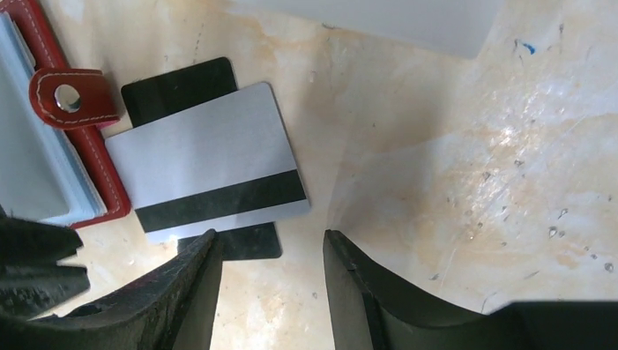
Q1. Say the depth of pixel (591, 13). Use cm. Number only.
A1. 11.1

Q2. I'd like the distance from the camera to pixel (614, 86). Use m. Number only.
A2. 0.115

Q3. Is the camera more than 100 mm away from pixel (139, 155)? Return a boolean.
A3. true

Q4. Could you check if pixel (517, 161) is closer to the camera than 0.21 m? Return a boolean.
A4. true

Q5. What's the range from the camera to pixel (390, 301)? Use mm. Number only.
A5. 81

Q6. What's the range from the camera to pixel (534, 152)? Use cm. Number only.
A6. 12.6

